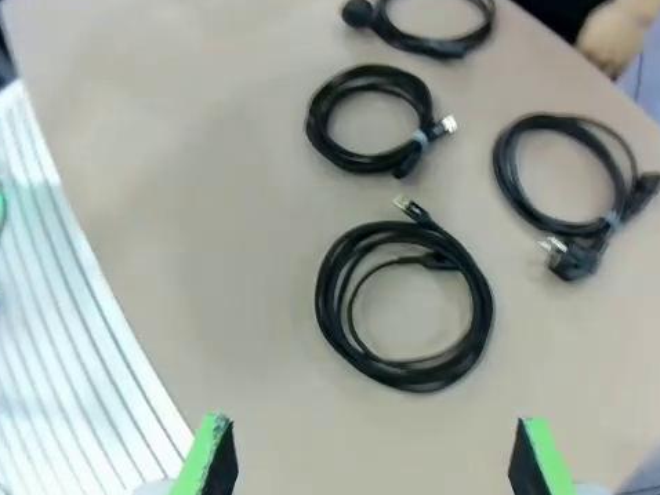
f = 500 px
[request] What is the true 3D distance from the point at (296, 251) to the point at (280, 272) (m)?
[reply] 0.025
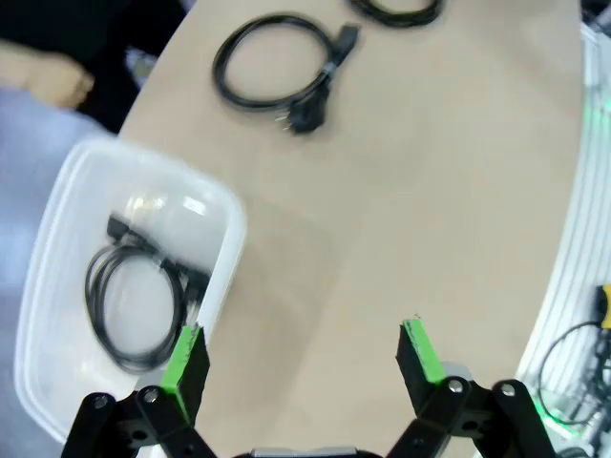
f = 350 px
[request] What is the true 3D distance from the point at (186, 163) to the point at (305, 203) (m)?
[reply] 0.155
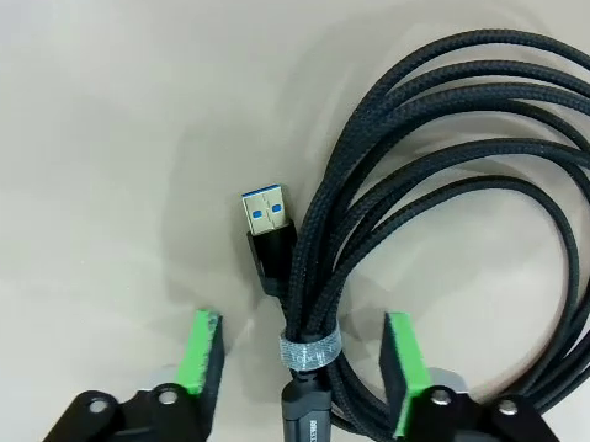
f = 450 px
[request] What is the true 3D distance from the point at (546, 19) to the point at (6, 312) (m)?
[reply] 0.220
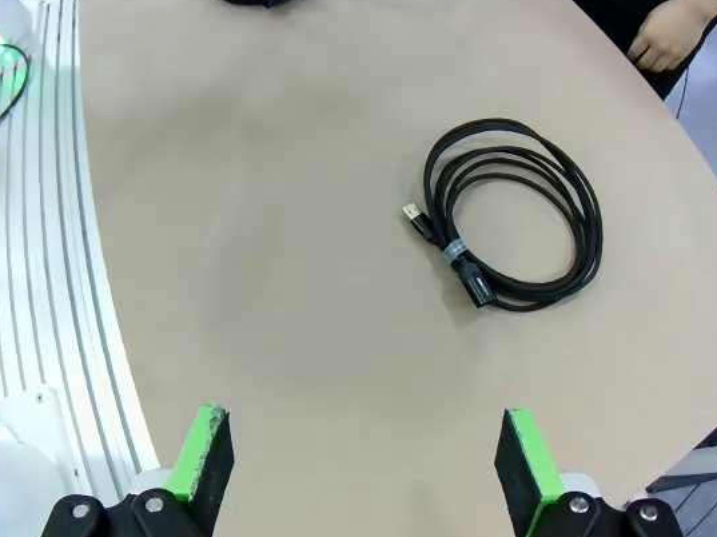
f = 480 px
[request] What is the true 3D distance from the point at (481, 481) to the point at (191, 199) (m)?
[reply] 0.314
